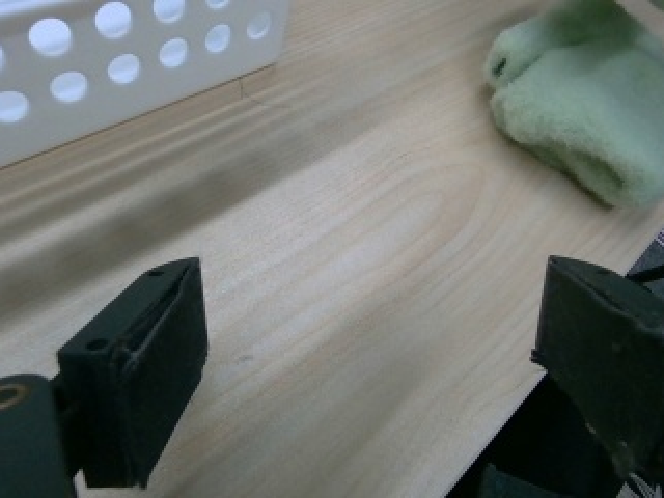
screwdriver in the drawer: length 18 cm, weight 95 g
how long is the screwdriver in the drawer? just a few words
18 cm
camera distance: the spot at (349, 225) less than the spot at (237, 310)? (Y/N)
N
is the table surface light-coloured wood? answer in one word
yes
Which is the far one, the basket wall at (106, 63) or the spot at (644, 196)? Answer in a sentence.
Given the basket wall at (106, 63) and the spot at (644, 196), the farther one from the lens is the spot at (644, 196).
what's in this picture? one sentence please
a robot gripper's two dark jaws are open over a light wooden table, with a white basket with round holes and a fuzzy green item near the top.
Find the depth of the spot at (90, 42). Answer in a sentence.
The spot at (90, 42) is at a depth of 11.0 cm.
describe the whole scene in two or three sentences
the camera looks down at a pale wood-grain tabletop, with a dark gripper jaw on each side of the view. a white plastic container with round holes sits at the top left, and a soft, fuzzy light green item lies at the top right. the space between the jaws is empty apart from the bare tabletop.
